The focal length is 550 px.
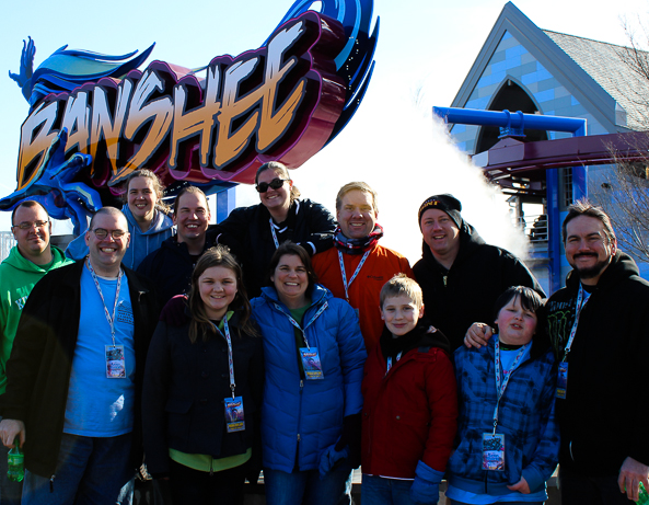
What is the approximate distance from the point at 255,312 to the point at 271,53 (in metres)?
5.04

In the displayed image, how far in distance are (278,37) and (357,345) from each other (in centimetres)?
530

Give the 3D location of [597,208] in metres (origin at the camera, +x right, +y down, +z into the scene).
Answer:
(1.39, -0.22, 2.81)

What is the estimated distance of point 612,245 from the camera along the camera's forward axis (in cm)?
276

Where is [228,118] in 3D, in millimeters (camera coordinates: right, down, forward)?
(-1361, -1888, 7829)

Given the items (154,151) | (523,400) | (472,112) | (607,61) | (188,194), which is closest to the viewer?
(523,400)

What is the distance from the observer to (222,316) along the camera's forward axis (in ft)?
9.71

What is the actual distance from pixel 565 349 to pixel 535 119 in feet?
47.7

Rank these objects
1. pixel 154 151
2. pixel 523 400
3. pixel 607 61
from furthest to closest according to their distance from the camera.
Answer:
pixel 607 61, pixel 154 151, pixel 523 400

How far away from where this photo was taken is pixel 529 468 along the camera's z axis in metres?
2.56

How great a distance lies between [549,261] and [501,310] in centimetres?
1547

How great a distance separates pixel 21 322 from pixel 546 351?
2.68 meters

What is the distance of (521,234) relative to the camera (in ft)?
63.2

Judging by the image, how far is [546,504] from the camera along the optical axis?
365 cm

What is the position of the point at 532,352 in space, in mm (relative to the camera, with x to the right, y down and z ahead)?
(1015, 486, 2688)

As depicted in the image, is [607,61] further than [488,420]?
Yes

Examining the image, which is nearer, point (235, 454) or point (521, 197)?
point (235, 454)

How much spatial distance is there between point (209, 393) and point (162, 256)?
4.06ft

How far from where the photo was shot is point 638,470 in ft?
8.04

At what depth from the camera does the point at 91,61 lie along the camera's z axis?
438 inches

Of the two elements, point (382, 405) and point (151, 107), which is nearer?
point (382, 405)

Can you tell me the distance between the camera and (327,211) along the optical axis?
3.85 meters

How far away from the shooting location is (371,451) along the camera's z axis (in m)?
2.79
